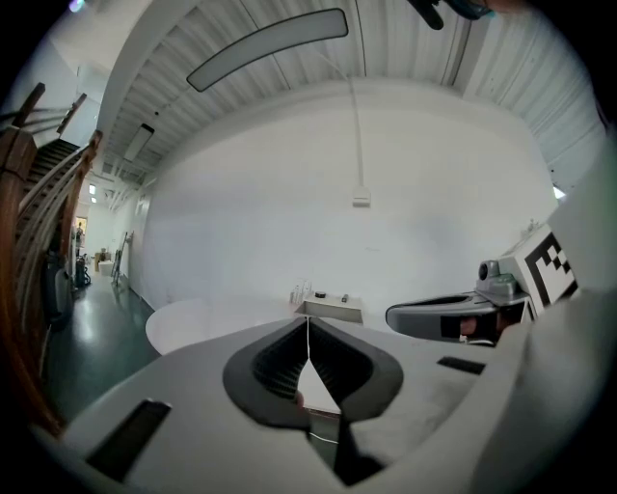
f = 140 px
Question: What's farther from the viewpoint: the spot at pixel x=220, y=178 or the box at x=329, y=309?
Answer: the spot at pixel x=220, y=178

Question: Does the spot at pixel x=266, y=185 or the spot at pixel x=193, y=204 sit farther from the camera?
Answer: the spot at pixel x=193, y=204

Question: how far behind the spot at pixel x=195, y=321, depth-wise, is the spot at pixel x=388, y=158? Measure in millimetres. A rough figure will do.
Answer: 291 mm

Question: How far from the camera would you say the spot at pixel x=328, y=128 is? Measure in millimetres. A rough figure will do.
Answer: 810 mm

